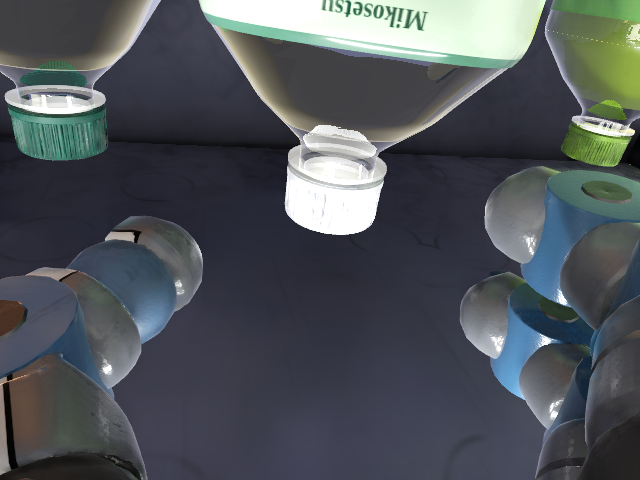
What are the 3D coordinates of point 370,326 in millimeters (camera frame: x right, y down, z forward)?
(27, 46, 242)

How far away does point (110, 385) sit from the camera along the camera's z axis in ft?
0.289

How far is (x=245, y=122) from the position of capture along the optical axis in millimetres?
460

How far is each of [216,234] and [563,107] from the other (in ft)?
1.522

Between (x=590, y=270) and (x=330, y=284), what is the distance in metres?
0.197

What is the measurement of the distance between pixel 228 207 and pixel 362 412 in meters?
0.196

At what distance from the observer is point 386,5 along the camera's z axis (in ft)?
0.293

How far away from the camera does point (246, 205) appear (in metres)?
0.346

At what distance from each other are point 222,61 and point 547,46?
0.354 meters

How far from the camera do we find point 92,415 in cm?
6.4

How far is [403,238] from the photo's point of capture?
0.333m

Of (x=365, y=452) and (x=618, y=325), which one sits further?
(x=365, y=452)

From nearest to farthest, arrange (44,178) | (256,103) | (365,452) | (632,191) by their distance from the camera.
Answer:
(632,191) < (365,452) < (44,178) < (256,103)

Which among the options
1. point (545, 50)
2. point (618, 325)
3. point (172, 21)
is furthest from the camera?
point (545, 50)

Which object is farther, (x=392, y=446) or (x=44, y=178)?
(x=44, y=178)

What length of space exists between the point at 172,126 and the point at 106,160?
0.083 metres

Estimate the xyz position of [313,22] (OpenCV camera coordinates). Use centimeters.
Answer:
(-0.1, -4.4, 9.2)

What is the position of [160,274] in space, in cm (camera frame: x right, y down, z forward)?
(-3.4, 0.7, 9.6)

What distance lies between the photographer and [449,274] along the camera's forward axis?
0.977 ft

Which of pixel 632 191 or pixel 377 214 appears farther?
pixel 377 214

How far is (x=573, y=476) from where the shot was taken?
7.3 centimetres

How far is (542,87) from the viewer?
0.524 meters

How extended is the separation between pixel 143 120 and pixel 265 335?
30.1cm
